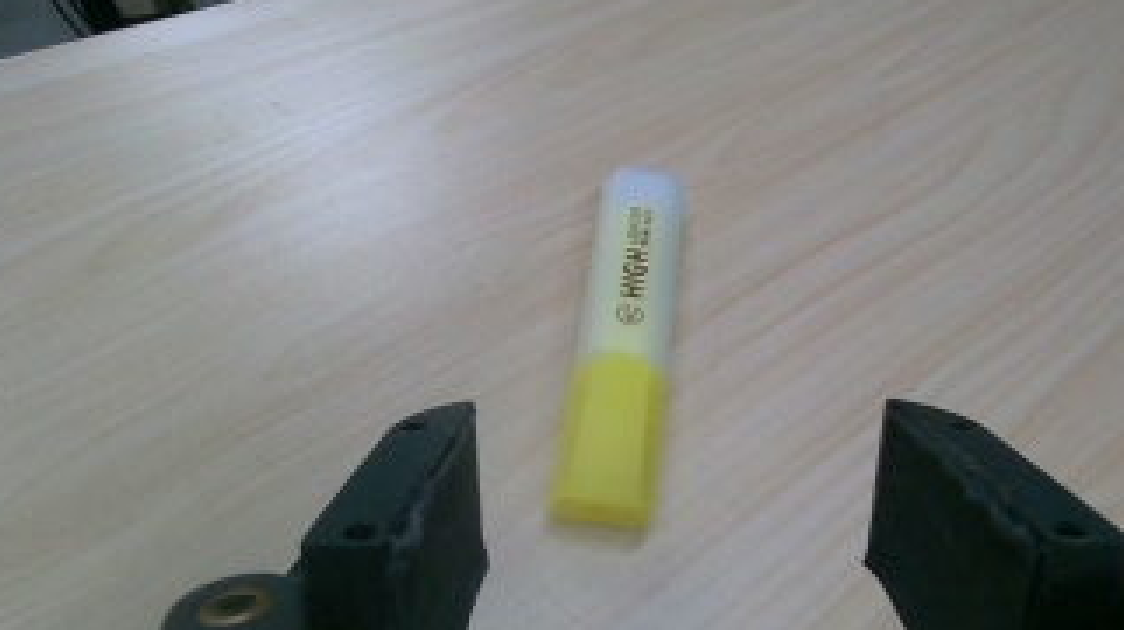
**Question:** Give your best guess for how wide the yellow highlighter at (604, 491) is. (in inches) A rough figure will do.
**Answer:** 1 in.

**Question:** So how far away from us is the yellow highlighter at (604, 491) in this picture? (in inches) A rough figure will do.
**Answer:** 7 in.

